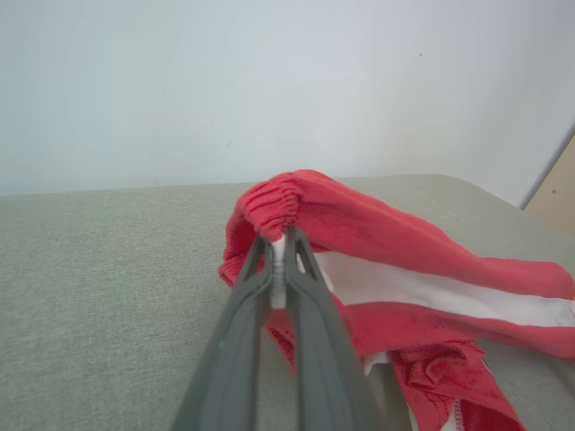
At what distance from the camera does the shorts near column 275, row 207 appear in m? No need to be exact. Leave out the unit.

0.11

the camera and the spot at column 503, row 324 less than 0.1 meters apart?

nope

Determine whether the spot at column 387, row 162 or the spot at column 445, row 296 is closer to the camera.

spot at column 445, row 296

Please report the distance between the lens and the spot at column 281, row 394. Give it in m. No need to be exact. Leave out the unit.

0.16

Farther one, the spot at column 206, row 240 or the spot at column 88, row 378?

spot at column 206, row 240

